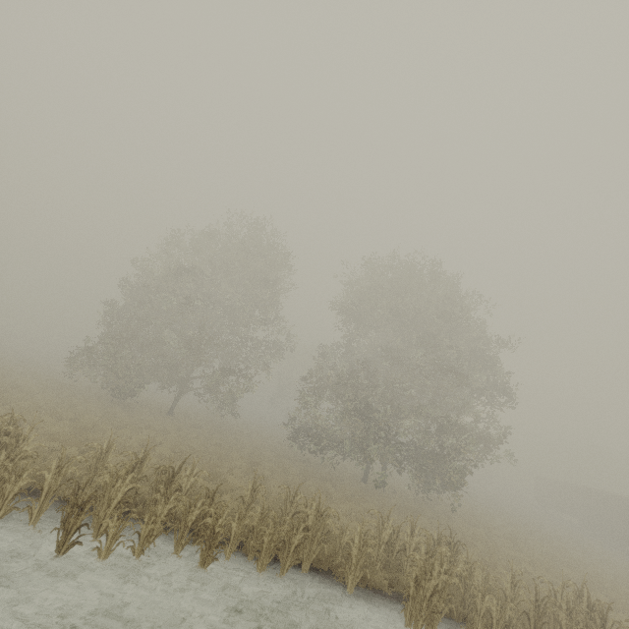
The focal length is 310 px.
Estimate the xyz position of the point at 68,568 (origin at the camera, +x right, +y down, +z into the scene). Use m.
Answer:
(-5.01, 5.17, 6.40)

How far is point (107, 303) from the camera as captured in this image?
23906 millimetres

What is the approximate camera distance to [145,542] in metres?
7.26

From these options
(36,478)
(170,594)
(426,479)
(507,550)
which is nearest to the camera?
(170,594)

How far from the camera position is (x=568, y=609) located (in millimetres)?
8719

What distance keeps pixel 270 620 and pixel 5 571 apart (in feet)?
17.2

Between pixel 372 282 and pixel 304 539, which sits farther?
pixel 372 282

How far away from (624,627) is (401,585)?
539 cm

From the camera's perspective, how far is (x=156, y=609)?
6.13 m

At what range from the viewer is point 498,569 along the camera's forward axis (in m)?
13.1

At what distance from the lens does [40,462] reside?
30.2ft

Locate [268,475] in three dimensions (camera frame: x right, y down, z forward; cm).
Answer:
(-250, 879, 1720)

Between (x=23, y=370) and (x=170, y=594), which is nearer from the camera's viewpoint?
(x=170, y=594)

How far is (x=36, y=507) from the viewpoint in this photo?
7914mm

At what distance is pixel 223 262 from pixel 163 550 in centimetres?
2024

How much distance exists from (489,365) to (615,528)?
26.1 m

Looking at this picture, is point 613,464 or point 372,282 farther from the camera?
point 613,464

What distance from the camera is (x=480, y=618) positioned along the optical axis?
334 inches

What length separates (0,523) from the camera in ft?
22.9

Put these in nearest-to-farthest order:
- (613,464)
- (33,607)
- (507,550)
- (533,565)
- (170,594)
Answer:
1. (33,607)
2. (170,594)
3. (533,565)
4. (507,550)
5. (613,464)
